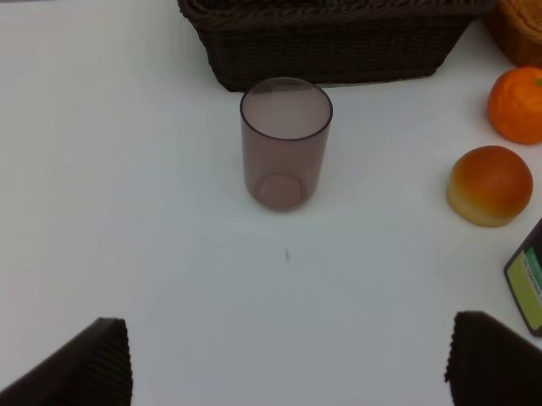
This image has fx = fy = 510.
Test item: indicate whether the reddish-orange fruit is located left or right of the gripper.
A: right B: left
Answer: A: right
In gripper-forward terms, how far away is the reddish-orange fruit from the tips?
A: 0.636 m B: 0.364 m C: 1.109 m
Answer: B: 0.364 m
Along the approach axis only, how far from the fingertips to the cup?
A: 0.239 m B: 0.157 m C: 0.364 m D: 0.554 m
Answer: A: 0.239 m
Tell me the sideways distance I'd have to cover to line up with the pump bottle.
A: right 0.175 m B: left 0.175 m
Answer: A: right 0.175 m
